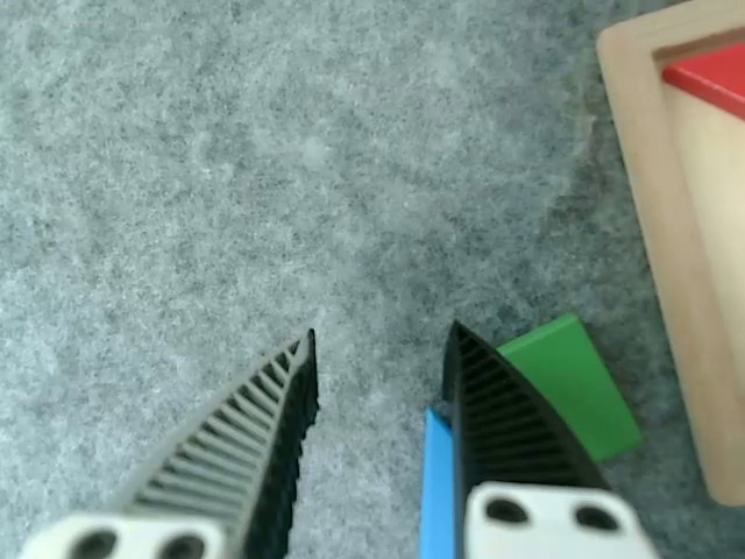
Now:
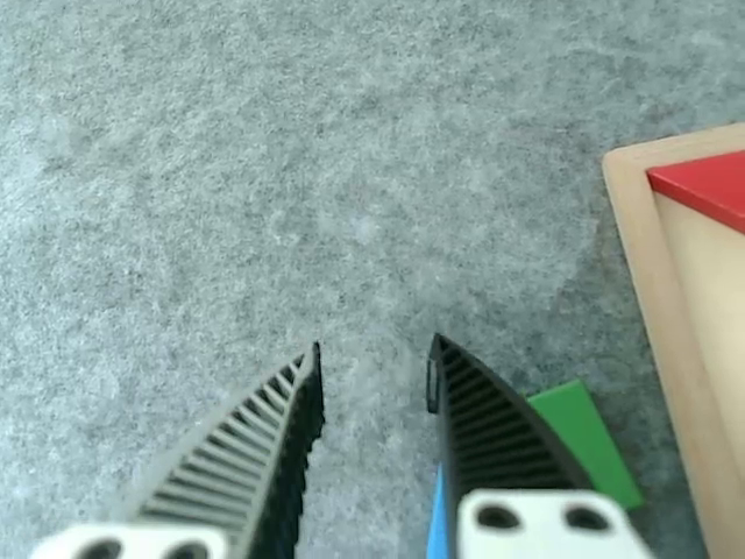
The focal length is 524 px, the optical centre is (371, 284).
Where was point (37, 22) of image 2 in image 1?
out of view
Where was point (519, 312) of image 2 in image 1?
[504, 237]
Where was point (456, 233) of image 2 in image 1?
[424, 143]
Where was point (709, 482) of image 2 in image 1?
[710, 408]
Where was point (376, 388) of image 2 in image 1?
[349, 337]
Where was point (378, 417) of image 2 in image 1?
[355, 369]
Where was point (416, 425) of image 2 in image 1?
[397, 373]
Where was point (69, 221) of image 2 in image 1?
out of view
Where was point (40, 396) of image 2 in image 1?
out of view
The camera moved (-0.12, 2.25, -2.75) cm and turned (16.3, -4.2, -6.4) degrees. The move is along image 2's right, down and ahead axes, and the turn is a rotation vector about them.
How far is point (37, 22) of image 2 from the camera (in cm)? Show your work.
Same point in image 1: out of view, so can't triangulate
Depth ≈ 26.0 cm
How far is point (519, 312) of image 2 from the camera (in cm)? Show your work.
Same point in image 1: (504, 237)
Lens distortion: small
Without the rotation = (504, 237) rotated by (-16.3, 4.2, 6.4) degrees = (545, 406)
Disparity in y = 406 - 312 = 94 px
Pixels from centre = 406 - 284 = 122 px
Depth = (focal length · move down - pixels from centre · move ahead) / disparity = (524 · 2.25 - 122 · (-2.75)) / 94 = (1179 - (-335.5)) / 94 = 1514.5 / 94 = 16.1 cm
